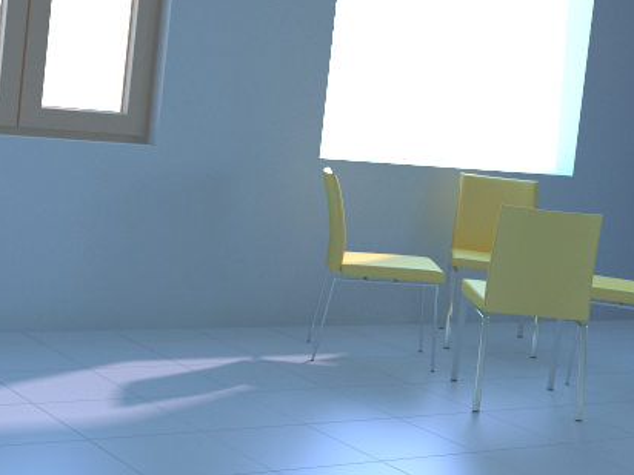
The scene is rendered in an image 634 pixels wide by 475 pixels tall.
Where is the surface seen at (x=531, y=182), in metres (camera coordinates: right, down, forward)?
(0.95, -0.24, 5.97)

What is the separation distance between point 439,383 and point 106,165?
1.48m

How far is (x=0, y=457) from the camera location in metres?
3.53

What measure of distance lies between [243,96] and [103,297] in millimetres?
963

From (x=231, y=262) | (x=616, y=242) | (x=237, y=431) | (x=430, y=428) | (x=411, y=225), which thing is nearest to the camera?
(x=237, y=431)

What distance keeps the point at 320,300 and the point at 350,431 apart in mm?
1327

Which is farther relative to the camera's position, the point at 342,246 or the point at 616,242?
the point at 616,242

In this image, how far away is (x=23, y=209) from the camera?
5.00 m

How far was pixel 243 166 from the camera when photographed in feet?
18.0

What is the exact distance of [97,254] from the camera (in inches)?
204

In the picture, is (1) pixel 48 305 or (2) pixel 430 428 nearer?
(2) pixel 430 428

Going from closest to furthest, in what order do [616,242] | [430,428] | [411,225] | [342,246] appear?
[430,428]
[342,246]
[411,225]
[616,242]

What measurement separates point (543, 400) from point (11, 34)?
231 cm

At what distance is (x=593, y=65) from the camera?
6.48 metres

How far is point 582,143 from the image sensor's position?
6.52 m

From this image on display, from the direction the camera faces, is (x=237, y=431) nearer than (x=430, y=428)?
Yes

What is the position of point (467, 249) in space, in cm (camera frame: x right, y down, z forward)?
(66, 5, 596)

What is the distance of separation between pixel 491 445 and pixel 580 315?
661 mm

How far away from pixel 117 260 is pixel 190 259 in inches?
12.3

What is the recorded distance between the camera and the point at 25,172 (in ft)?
16.3

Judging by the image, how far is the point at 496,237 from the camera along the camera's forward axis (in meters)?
4.50

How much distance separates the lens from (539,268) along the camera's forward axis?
4521 millimetres

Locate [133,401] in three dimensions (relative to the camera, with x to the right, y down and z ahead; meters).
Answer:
(-0.56, 0.50, 4.22)
